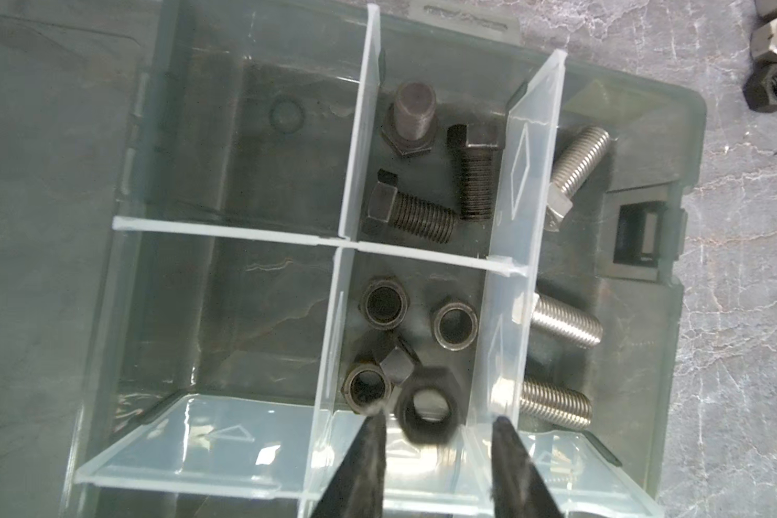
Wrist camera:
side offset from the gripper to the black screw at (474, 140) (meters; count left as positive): -0.017
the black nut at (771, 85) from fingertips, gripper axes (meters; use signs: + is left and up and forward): -0.181, 0.068, 0.138
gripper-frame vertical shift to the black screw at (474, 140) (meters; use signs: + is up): 0.053
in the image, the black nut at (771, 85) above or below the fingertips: above
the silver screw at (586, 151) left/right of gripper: right
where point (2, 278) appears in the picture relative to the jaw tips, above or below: above
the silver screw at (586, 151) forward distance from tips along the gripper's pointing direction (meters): 0.101
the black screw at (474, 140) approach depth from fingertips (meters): 0.087
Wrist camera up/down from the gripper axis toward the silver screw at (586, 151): up
